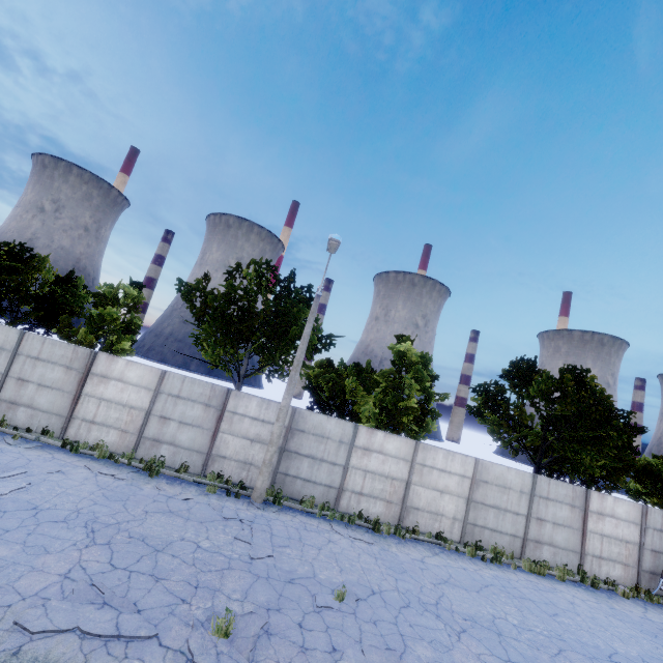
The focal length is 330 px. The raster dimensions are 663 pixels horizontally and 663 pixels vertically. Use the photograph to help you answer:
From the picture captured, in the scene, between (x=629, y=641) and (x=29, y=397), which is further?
(x=29, y=397)

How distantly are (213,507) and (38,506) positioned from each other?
185 inches

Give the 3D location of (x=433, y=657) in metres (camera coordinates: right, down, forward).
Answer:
(2.19, 7.00, 7.12)

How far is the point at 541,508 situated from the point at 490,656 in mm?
9758

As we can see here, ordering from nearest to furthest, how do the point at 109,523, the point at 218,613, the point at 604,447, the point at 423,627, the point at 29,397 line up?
the point at 218,613, the point at 423,627, the point at 109,523, the point at 29,397, the point at 604,447

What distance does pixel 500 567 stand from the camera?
43.6ft

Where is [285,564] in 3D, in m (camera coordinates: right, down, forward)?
(-1.26, 6.36, 9.07)

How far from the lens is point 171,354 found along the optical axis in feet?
261

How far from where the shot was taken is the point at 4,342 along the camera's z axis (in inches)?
534

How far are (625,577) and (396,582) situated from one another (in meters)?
13.4

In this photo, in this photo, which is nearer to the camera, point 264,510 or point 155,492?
point 155,492

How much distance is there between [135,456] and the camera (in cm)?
1362

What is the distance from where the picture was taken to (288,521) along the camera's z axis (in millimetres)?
11836

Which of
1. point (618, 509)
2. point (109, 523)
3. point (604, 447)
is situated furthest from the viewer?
point (604, 447)

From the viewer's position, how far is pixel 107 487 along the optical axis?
10516mm

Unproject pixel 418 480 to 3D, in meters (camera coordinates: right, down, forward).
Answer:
(3.86, 6.63, 14.78)

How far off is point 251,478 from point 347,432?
4503mm

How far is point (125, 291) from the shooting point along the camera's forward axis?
1950cm

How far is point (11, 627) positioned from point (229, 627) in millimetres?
3331

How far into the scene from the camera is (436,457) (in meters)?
15.0

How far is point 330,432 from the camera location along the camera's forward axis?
14.6 meters

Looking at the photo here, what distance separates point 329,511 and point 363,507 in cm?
167

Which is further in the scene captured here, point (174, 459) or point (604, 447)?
point (604, 447)
